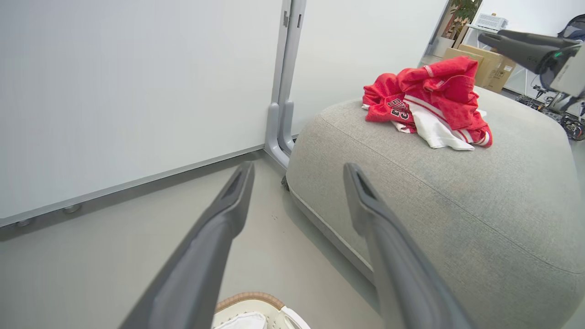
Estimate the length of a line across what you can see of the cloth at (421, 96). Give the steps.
True span: about 15.3 cm
Edge pixels: (416, 68), (432, 147)
Span in pixels = sqrt((432 - 416)^2 + (147 - 68)^2) = 81 px
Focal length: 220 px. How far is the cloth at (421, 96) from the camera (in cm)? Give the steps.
Distance from the camera = focal length * true span / span in pixels = 220 * 15.3 / 81 = 41.6 cm
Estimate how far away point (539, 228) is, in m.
0.303
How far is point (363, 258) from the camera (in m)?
0.467
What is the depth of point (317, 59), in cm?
76.7
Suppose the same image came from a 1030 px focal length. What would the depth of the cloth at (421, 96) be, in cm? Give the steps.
Distance from the camera = focal length * true span / span in pixels = 1030 * 15.3 / 81 = 194.6 cm
